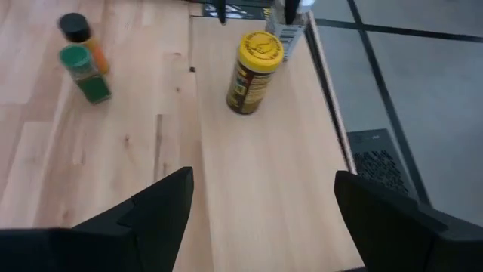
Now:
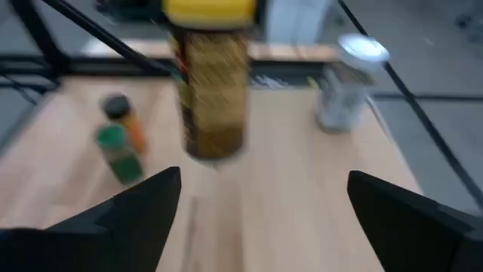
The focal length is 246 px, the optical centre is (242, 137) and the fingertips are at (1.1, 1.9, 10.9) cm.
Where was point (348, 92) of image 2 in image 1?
[285, 30]
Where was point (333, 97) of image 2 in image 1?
[273, 33]
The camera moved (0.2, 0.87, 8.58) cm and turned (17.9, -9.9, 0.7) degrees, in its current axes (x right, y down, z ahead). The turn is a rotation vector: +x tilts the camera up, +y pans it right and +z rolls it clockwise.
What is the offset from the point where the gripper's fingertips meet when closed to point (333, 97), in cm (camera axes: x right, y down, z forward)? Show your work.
Match in image 1: (273, 33)
Lens distortion: small
With the camera's turn undone = (273, 33) rotated by (-17.9, 9.9, -0.7) degrees = (313, 113)
Parallax in x = 313 - 333 = -20 px
Pixels from centre = 313 - 242 = 71 px
Depth = (focal length * move right - pixels from centre * move ahead) / parallax = (246 * 0.2 - 71 * 8.58) / (-20) = (49.2 - 609.18) / (-20) = -559.98 / (-20) = 28.0 cm
Right of the camera = (x - centre x) * depth / focal length = (333 - 242) * 28.0 / 246 = 10.4 cm
Down from the camera = (y - centre y) * depth / focal length = (97 - 137) * 28.0 / 246 = -4.6 cm
From the fingertips = (right, down, depth) - fingertips = (10.4, -4.6, 28.0) - (1.1, 1.9, 10.9) = (9.3, -6.5, 17.1) cm
Between the fingers? no
